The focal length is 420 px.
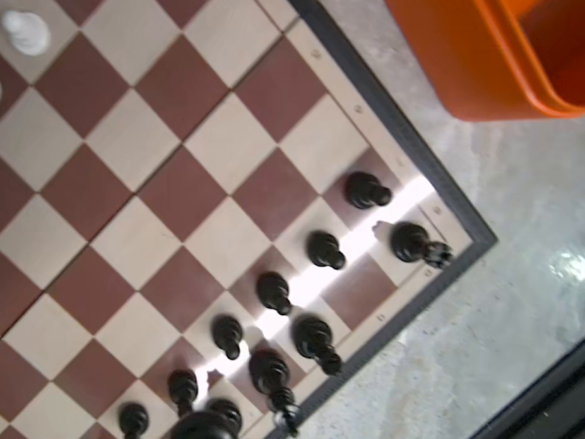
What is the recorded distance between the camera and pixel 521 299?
27.3cm

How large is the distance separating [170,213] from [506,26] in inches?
5.75

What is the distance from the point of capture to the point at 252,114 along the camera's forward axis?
0.196 metres

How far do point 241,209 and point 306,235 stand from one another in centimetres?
3.4

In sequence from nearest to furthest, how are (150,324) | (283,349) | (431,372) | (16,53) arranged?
1. (16,53)
2. (150,324)
3. (283,349)
4. (431,372)

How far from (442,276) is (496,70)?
94 millimetres

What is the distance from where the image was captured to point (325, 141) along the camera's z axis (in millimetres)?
208

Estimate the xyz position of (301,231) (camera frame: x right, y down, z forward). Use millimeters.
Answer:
(2, 6, 212)

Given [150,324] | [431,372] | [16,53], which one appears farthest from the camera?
[431,372]

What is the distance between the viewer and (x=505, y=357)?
0.913 feet

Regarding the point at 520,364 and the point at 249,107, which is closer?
the point at 249,107

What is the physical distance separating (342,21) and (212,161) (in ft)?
0.293

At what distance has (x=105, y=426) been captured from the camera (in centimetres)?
20.1

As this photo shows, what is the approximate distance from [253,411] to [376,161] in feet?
0.438

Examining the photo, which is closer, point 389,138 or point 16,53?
point 16,53

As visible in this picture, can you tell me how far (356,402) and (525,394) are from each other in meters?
0.103

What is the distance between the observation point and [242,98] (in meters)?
0.194

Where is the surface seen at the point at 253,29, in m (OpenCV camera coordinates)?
(-0.019, -0.077, 0.190)

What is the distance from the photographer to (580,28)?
0.810 feet

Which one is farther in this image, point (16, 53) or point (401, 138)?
point (401, 138)

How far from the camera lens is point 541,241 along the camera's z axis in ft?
0.884

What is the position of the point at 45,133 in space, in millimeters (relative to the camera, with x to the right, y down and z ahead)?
(-109, -36, 172)

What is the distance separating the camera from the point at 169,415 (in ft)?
0.688
